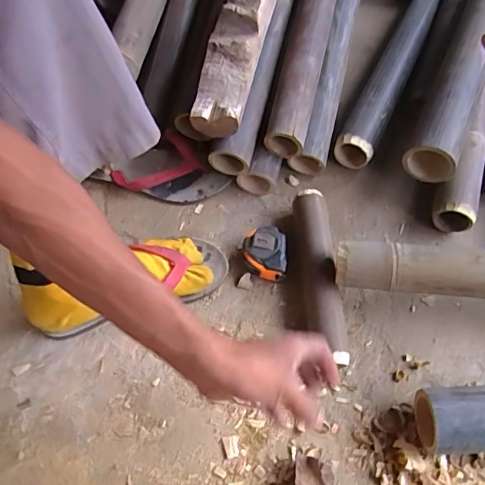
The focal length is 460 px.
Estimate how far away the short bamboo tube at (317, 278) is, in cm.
60.7
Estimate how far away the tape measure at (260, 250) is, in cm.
62.1
